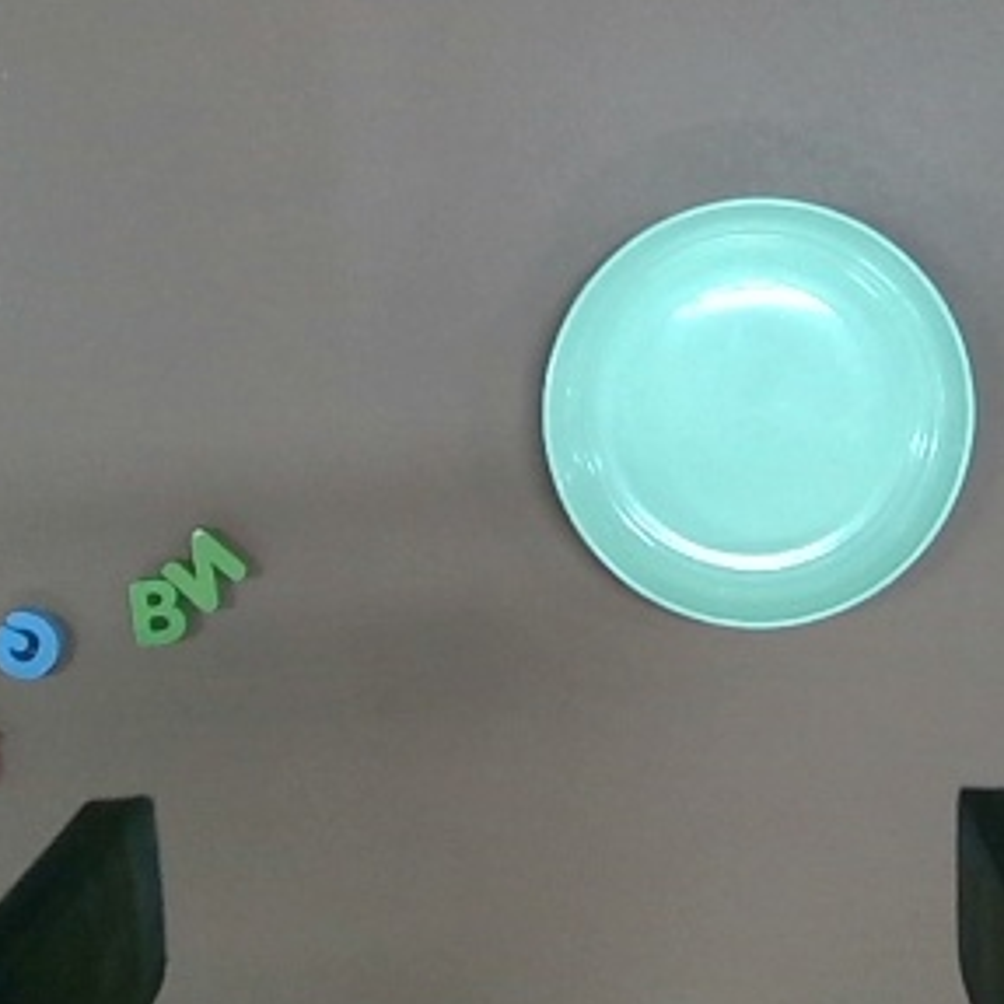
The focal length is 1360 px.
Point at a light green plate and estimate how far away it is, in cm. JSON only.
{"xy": [760, 386], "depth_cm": 64.3}
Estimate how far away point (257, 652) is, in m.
0.647
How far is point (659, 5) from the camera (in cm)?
63.9
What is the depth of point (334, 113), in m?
0.638
